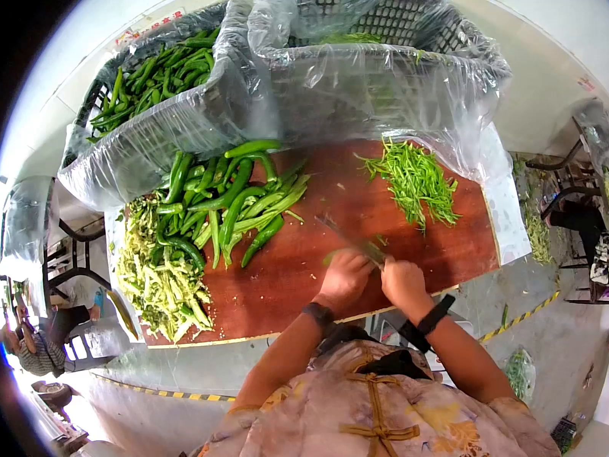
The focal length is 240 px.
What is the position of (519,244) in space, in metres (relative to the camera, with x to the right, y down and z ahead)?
(0.621, 0.036, 0.467)

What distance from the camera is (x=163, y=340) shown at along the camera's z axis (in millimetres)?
454

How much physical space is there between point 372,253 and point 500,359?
157.9cm

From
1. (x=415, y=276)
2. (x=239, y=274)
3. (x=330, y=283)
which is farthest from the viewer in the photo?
(x=239, y=274)

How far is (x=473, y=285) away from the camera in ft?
3.543

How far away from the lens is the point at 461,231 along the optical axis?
46.9 cm

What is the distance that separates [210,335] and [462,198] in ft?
2.272

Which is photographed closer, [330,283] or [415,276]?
[415,276]

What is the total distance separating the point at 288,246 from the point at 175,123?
0.331 m

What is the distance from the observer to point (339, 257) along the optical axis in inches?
18.09

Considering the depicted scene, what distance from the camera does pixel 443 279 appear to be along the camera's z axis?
0.465 m

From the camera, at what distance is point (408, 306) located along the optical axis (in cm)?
34.5

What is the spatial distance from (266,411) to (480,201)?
64.6cm

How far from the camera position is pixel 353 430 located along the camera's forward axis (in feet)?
0.505

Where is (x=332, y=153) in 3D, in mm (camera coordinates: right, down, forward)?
(60, -172, 515)

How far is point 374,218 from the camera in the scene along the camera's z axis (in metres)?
0.492

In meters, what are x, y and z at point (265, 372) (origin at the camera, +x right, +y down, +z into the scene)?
(-0.065, 0.205, 0.292)

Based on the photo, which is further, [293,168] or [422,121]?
[293,168]

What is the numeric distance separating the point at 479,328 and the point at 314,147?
1437 millimetres

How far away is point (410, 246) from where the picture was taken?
1.559 ft

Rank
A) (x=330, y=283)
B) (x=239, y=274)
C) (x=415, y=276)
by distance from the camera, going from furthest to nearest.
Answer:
1. (x=239, y=274)
2. (x=330, y=283)
3. (x=415, y=276)

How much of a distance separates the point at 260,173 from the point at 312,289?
27.6cm
